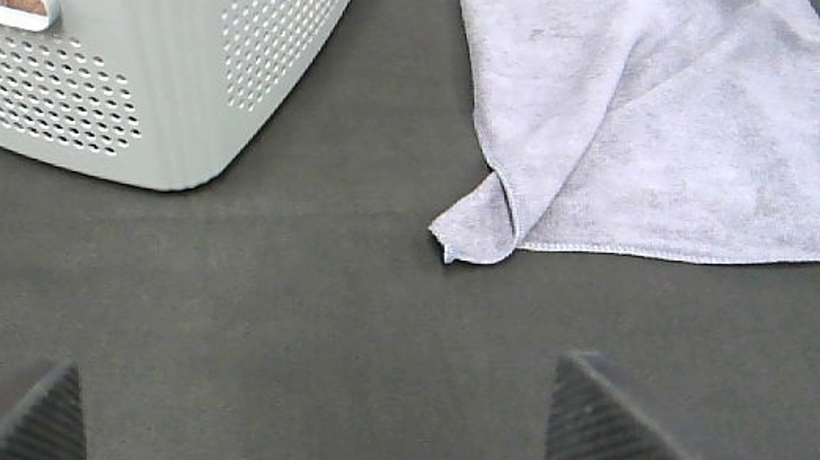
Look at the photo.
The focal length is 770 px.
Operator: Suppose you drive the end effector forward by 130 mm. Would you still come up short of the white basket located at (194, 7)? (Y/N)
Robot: Y
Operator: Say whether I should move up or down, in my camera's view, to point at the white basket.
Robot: up
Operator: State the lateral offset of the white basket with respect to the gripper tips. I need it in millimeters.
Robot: left: 56 mm
